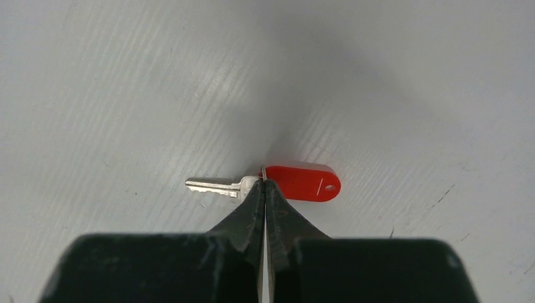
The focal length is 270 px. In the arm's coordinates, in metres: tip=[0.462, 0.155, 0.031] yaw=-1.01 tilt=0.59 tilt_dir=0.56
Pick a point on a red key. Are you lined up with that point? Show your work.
Red key: pixel (307, 180)
Spot straight below the gripper: (265, 179)
Error right in the image ≈ 0.024 m
Error up in the image ≈ 0.001 m
Image right, in the arm's axes = (cos(yaw), sin(yaw)) = (cos(-1.01), sin(-1.01)) = (0.532, -0.847)
Image up, in the arm's axes = (-sin(yaw), cos(yaw)) = (0.847, 0.532)
Move = error right × image right + error up × image up = 0.024 × (0.532, -0.847) + 0.001 × (0.847, 0.532) = (0.014, -0.020) m
New position = tip + move = (0.462, 0.155) + (0.014, -0.020) = (0.476, 0.135) m
Length of the move = √(0.014² + (-0.020)²) = 0.024 m
Lined up (within 0.02 m)? 0.024 ≥ 0.02, so no
